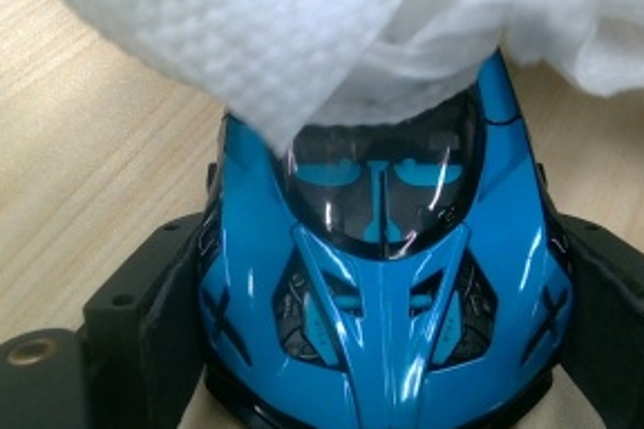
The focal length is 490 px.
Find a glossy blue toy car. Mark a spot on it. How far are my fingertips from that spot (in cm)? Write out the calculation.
Where the fingertips would meet: at (370, 246), depth ≈ 11.4 cm
Glossy blue toy car: at (385, 287), depth ≈ 8.4 cm
Forward = object depth - fingertip depth = 8.4 - 11.4 = -3.0 cm
Right of the fingertips ≈ 0.0 cm
Down from the fingertips ≈ 0.5 cm
Distance = √(forward² + right² + down²) = √((-3.0)² + 0.0² + 0.5²) = 3.0 cm
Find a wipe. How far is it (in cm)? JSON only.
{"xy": [323, 34], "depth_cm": 6.9}
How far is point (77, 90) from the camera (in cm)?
13.8
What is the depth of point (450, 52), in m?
0.079
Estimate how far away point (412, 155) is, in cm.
9.3
